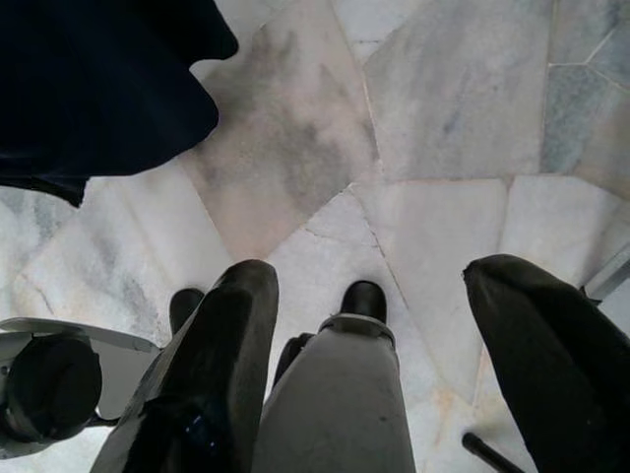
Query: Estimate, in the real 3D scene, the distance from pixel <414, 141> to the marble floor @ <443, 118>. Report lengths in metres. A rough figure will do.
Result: 0.06 metres
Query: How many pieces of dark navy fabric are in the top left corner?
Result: There is one piece of dark navy fabric in the top left corner.
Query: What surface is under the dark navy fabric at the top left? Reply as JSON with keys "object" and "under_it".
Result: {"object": "dark navy fabric", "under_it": "stone tile floor"}
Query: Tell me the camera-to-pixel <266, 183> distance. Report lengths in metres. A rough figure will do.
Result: 0.64 metres
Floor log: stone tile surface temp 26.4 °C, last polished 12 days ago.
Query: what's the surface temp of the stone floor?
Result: The stone floor's surface temp is 26.4 °C.
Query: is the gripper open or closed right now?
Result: open
